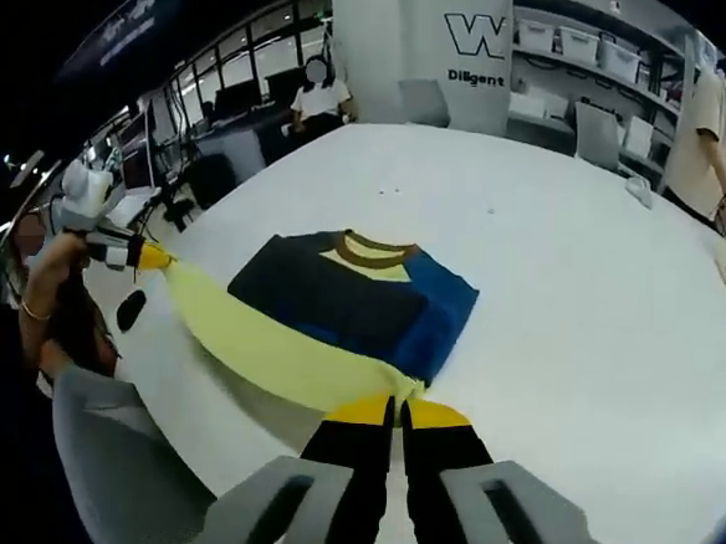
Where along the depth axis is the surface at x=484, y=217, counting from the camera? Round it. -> 45cm
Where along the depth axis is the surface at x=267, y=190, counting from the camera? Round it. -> 65cm
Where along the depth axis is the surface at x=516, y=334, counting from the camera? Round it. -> 27cm
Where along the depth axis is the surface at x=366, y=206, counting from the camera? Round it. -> 52cm
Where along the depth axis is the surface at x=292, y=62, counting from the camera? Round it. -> 278cm
